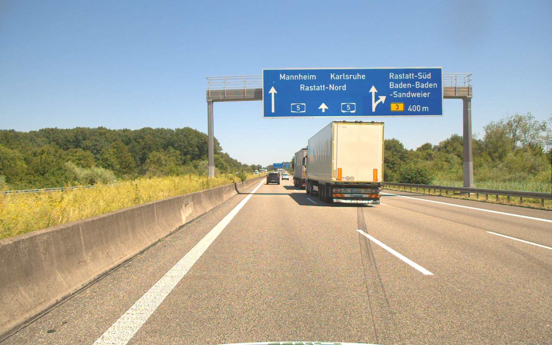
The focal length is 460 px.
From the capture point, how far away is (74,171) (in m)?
70.9

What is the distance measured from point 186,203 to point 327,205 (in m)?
9.80

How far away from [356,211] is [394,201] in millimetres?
7923

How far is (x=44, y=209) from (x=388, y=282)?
197 inches

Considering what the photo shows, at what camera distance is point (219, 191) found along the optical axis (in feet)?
79.7

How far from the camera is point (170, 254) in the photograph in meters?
8.88

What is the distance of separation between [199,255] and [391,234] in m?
5.56

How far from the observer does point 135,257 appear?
828 cm

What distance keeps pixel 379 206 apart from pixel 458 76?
60.2ft

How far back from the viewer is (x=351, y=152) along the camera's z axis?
21544 millimetres

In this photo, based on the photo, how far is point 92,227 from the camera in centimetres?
685

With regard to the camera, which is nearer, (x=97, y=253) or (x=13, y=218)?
(x=13, y=218)

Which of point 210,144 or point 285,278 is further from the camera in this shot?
point 210,144

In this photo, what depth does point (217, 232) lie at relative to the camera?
1206 centimetres

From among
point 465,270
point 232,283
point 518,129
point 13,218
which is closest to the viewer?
point 13,218

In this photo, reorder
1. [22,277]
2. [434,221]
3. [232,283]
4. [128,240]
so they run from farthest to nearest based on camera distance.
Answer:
1. [434,221]
2. [128,240]
3. [232,283]
4. [22,277]

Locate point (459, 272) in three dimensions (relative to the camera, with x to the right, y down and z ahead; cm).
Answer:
(288, 157, 745)

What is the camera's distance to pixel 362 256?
8685 mm

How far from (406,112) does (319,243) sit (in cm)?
2637

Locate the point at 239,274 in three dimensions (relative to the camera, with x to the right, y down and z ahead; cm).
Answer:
(-64, 153, 711)

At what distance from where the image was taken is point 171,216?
1228 cm

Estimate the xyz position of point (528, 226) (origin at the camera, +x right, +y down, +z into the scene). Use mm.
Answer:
(7790, 1694, 14589)
